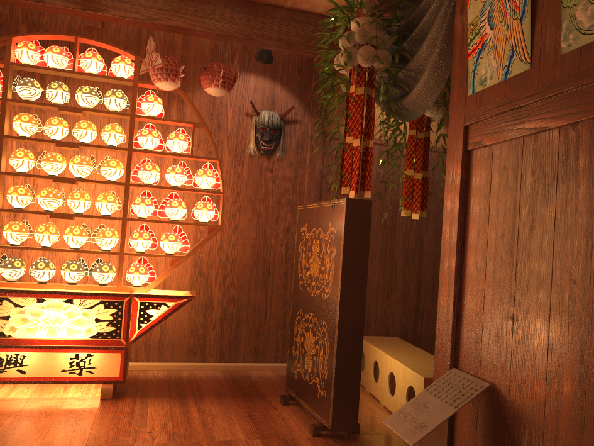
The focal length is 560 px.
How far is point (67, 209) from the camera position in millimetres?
4087

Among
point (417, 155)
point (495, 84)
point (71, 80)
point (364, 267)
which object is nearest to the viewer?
point (495, 84)

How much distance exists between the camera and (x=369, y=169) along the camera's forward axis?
3.04 m

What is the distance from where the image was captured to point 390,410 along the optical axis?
3375 mm

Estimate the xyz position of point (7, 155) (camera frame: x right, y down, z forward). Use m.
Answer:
(-2.02, -0.47, 4.00)

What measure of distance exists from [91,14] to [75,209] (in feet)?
3.88

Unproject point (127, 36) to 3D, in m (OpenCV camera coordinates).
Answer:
(-1.26, -1.38, 4.21)

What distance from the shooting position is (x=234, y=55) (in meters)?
4.40

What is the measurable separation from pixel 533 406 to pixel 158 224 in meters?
3.16

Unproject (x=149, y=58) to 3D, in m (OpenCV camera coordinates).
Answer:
(-0.88, -0.99, 3.40)

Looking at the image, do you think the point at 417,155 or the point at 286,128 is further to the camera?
the point at 286,128

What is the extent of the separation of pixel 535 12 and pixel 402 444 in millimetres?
2128

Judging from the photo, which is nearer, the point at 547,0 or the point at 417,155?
the point at 547,0

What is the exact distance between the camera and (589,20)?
153 cm

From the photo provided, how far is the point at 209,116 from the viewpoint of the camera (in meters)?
4.34

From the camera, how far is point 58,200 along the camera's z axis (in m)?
3.51

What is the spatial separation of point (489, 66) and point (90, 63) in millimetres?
2547

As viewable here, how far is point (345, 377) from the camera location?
284cm

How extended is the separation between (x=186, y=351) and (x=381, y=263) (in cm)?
172

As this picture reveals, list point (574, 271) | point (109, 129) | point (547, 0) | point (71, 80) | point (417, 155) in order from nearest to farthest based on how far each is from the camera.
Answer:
1. point (574, 271)
2. point (547, 0)
3. point (109, 129)
4. point (417, 155)
5. point (71, 80)

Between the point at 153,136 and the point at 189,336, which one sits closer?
the point at 153,136

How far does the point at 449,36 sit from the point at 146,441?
2.37 meters

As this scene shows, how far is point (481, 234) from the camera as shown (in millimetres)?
2030
